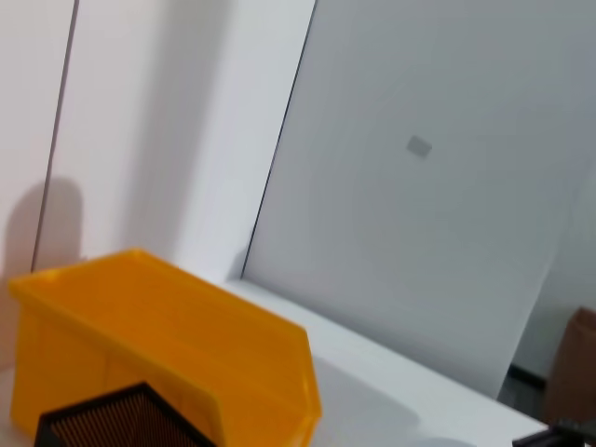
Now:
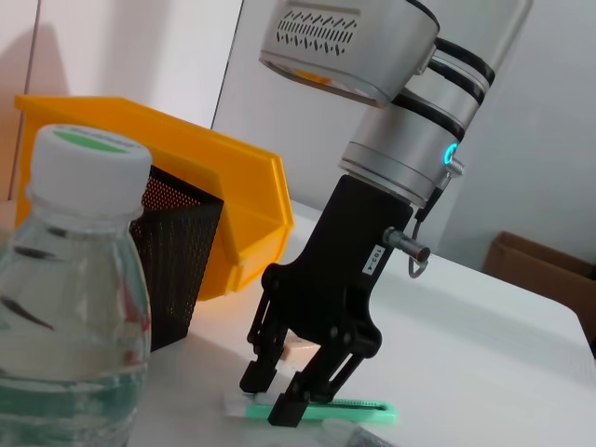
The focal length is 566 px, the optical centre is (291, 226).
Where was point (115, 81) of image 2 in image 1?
[142, 220]
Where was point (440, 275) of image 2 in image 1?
[503, 439]
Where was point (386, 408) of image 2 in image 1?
out of view
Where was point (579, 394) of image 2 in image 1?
out of view
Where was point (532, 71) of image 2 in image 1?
out of view
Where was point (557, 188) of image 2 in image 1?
out of view
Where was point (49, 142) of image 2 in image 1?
out of view
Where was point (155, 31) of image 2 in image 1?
[189, 163]
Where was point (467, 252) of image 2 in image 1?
[541, 331]
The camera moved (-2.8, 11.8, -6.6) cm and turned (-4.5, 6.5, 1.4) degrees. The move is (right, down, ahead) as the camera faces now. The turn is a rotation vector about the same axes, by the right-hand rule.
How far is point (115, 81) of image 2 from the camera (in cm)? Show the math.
Match in image 1: (142, 220)
Lens distortion: small
With the camera's turn undone = (142, 220) rotated by (4.5, -6.5, -1.4) degrees = (70, 179)
Shift in y = 179 - 81 = 98 px
Pixels from centre = 179 - 226 = -47 px
Depth = (focal length * move down - pixels from centre * move ahead) / shift = (566 * 11.8 - (-47) * (-6.6)) / 98 = (6678.8 - 310.2) / 98 = 6368.6 / 98 = 65.0 cm
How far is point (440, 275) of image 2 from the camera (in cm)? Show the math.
Match in image 1: (503, 439)
Lens distortion: small
With the camera's turn undone = (503, 439) rotated by (4.5, -6.5, -1.4) degrees = (432, 379)
Shift in y = 379 - 275 = 104 px
Pixels from centre = 379 - 226 = 153 px
Depth = (focal length * move down - pixels from centre * move ahead) / shift = (566 * 11.8 - 153 * (-6.6)) / 104 = (6678.8 - (-1009.8)) / 104 = 7688.6 / 104 = 73.9 cm
